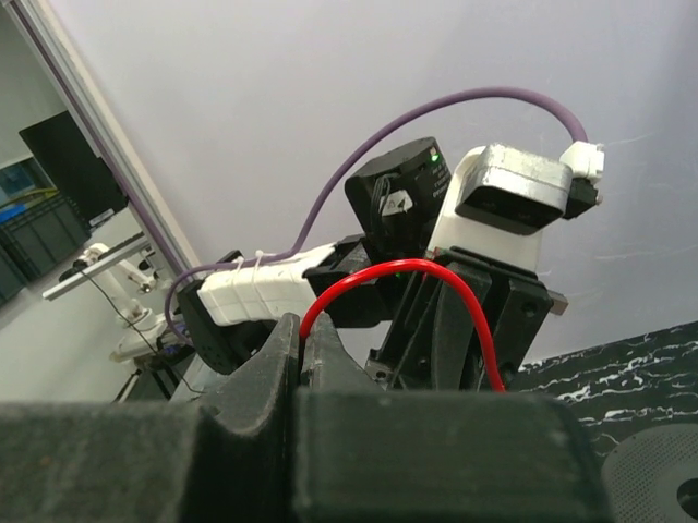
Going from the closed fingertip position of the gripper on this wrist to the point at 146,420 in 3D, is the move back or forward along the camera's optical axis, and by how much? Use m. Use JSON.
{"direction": "back", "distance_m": 0.116}

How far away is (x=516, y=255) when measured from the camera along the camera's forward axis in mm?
254

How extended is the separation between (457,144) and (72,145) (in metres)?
0.699

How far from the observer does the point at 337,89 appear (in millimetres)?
702

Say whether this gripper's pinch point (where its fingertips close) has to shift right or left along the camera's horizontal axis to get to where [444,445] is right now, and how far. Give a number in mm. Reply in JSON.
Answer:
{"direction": "right", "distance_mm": 20}

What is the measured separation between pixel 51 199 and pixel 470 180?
312.7 centimetres

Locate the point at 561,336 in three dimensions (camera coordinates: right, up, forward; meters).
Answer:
(0.375, -0.133, 0.848)

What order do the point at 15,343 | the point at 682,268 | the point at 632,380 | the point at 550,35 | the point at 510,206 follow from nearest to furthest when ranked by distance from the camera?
the point at 510,206 → the point at 550,35 → the point at 632,380 → the point at 682,268 → the point at 15,343

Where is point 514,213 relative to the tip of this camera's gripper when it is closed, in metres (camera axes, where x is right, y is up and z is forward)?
(0.094, 0.043, 0.084)

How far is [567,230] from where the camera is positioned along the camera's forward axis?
30.58 inches

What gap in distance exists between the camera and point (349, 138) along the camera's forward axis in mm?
732

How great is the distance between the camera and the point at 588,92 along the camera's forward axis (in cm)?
68.3

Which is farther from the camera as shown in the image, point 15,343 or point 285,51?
point 15,343

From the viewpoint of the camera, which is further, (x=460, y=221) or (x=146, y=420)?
(x=460, y=221)

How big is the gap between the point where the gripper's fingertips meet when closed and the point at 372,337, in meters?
0.761

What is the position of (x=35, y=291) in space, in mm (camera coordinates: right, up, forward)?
(-1660, -159, 2419)

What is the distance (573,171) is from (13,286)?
9.148 feet

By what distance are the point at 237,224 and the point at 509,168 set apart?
25.56 inches

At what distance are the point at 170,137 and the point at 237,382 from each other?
2.440 ft

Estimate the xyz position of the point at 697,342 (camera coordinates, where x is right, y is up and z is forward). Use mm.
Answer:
(542, -127, 749)

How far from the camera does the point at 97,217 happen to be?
926mm

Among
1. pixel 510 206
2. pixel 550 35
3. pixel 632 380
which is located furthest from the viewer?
pixel 632 380

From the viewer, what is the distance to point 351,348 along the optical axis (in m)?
0.915

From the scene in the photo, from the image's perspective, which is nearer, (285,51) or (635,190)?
(285,51)

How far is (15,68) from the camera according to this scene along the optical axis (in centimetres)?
295.6

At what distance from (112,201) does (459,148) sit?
2.180 ft

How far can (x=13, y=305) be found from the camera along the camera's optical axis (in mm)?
2287
